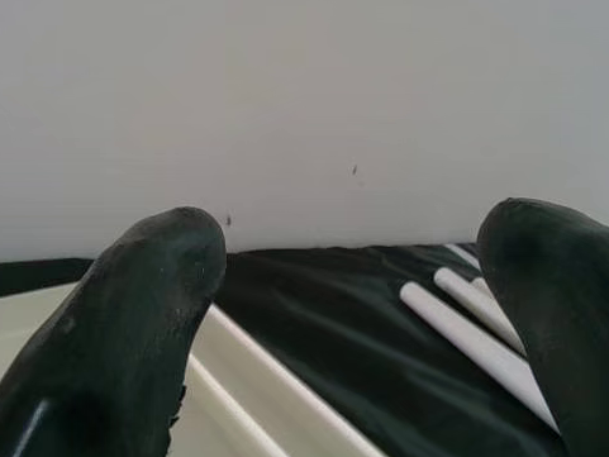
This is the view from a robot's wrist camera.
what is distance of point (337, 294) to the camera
64 cm
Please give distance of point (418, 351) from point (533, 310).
50 cm
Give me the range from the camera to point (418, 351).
56 cm
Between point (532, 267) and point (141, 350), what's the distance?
6 cm
